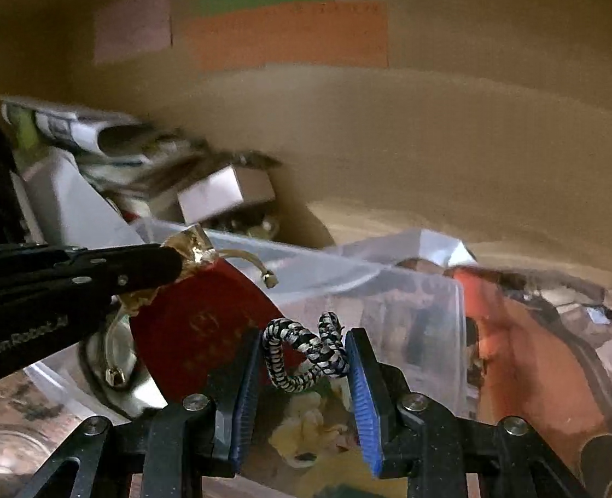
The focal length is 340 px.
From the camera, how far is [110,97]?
37.4cm

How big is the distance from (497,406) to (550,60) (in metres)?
0.283

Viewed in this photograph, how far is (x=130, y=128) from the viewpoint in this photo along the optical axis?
306 millimetres

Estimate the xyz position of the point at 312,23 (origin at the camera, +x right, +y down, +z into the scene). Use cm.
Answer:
(0.6, -20.7, 26.2)

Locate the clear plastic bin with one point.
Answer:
(397, 288)

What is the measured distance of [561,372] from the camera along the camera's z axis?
20.7 centimetres

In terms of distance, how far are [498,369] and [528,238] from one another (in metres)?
0.143

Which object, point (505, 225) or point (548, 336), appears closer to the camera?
point (548, 336)

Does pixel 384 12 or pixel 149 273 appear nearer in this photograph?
pixel 149 273

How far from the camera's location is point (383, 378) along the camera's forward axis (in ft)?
0.292

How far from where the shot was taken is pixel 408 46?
9.68 inches

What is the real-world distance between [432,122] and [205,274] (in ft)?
0.762

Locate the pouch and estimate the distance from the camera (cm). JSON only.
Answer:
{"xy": [196, 326], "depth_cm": 15.8}

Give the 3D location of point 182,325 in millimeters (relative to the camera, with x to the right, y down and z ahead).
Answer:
(-61, 38, 156)

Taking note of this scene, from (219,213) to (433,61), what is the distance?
240mm

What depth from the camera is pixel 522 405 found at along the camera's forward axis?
190 millimetres

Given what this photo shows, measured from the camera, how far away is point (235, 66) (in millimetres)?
307

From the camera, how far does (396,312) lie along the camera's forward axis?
0.920ft

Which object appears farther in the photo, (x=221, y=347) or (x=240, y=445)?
(x=221, y=347)
